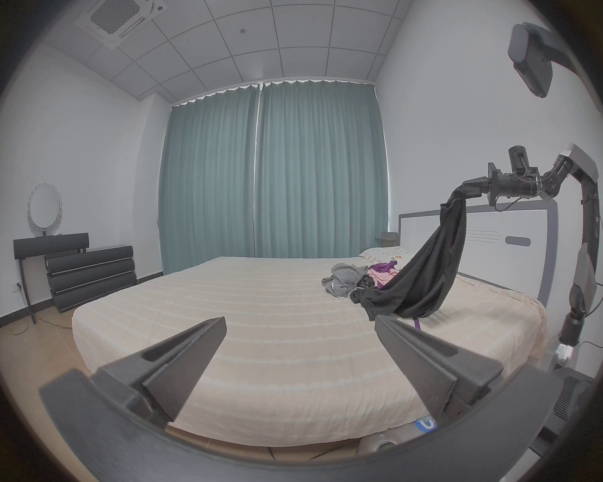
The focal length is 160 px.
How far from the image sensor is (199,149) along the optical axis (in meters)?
1.912

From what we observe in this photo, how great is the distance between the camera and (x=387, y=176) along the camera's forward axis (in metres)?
1.854

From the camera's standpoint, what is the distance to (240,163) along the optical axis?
1917 mm

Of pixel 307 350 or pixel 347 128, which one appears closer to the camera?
pixel 307 350

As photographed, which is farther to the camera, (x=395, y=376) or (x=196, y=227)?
(x=196, y=227)

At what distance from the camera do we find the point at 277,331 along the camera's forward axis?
45.2cm

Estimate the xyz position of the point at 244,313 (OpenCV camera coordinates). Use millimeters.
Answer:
(-207, 266, 547)

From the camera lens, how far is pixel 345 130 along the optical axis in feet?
6.014

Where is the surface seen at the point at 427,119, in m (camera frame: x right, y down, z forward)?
(1.078, -1.030, 0.951)

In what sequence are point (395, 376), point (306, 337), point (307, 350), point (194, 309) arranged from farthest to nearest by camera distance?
point (194, 309)
point (306, 337)
point (307, 350)
point (395, 376)

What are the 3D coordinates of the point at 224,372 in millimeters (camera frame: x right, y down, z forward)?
(-168, 292, 277)

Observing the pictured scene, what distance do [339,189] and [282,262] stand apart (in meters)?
1.148

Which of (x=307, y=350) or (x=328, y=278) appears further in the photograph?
(x=328, y=278)

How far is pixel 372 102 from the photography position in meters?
1.757

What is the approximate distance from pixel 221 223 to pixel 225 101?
1865mm

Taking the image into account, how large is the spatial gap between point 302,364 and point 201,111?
10.344ft

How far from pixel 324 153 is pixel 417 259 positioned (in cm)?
185.0

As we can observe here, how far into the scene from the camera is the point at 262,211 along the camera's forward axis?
6.464ft

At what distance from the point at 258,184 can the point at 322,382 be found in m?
2.022

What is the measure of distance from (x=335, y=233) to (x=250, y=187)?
121.5 centimetres

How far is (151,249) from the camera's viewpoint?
1909mm

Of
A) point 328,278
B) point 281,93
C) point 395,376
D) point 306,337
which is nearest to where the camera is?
point 395,376

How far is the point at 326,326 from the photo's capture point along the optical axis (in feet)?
1.566
